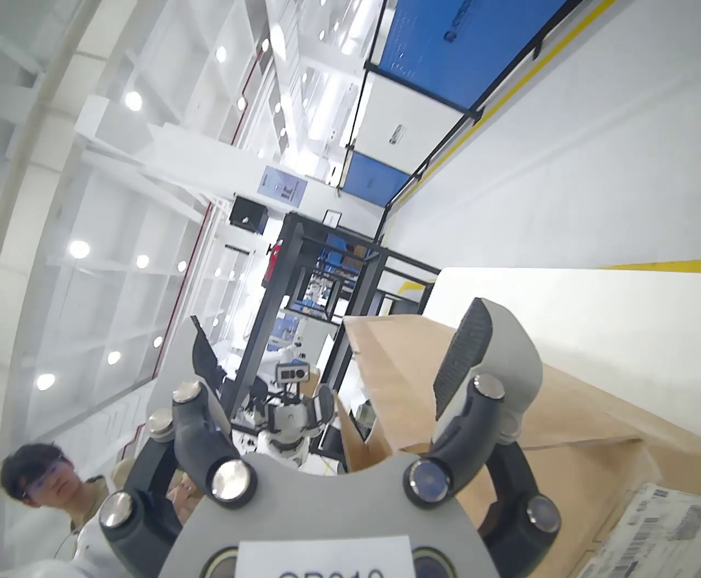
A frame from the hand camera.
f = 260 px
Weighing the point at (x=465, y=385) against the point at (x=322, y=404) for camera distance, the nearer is the point at (x=465, y=385).
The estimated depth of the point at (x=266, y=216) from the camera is 311.9 centimeters.
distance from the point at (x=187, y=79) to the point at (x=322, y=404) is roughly 537.0 centimeters
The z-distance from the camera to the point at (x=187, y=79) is 384.9 centimeters.
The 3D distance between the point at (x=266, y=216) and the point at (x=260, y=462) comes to 330.1 centimeters.
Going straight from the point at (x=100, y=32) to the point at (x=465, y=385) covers 485.4 centimeters.
